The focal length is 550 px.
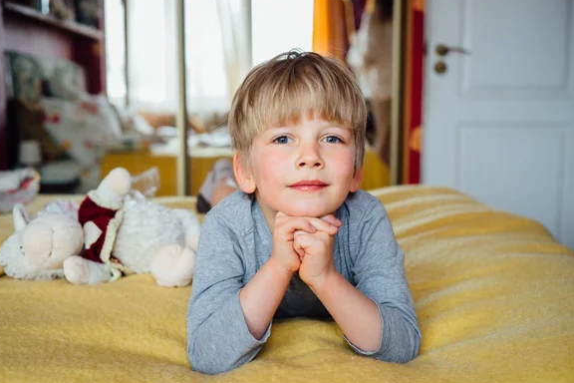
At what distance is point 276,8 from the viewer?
295 centimetres

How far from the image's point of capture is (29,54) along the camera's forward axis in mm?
3344

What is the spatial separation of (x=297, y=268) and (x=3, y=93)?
9.63ft

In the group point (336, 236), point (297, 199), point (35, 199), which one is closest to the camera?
point (297, 199)

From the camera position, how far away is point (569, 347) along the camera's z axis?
0.72 m

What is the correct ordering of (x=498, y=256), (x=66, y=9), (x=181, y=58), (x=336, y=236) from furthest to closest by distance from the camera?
(x=66, y=9) > (x=181, y=58) > (x=498, y=256) > (x=336, y=236)

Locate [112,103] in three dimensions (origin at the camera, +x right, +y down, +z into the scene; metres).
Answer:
(-1.06, -0.53, 3.32)

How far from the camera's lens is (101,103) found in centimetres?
329

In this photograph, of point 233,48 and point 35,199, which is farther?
point 233,48

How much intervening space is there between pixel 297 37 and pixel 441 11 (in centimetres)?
103

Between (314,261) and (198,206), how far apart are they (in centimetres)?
105

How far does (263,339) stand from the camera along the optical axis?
0.75 metres

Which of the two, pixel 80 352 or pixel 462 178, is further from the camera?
pixel 462 178

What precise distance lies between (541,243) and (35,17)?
10.7 feet

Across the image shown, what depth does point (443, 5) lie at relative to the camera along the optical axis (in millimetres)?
3338

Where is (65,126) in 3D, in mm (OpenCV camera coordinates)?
(-1284, -378, 3177)

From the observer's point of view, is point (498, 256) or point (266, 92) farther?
point (498, 256)

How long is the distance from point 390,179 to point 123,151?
1.64 m

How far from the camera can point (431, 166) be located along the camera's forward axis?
11.3 feet

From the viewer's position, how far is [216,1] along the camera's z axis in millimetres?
3172

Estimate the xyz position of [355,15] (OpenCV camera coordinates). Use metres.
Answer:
(0.43, -1.10, 3.45)

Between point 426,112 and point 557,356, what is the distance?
2864 mm

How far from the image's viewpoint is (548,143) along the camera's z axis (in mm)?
3323
